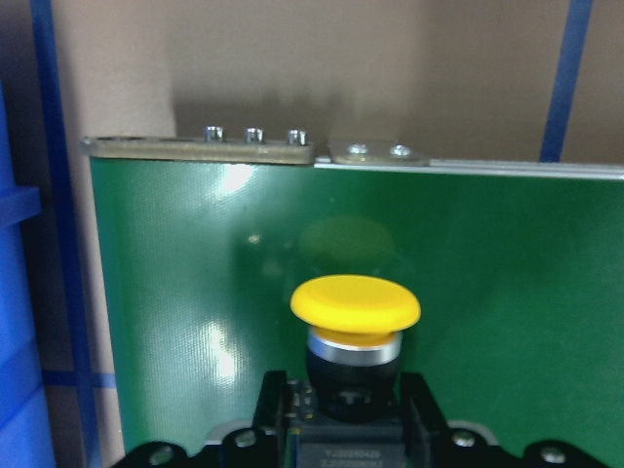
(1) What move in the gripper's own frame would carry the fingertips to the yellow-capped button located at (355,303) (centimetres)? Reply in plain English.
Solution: For the jaws to reach the yellow-capped button located at (355,303), they need to travel 0.0 centimetres right, 3.9 centimetres up and 1.9 centimetres back.
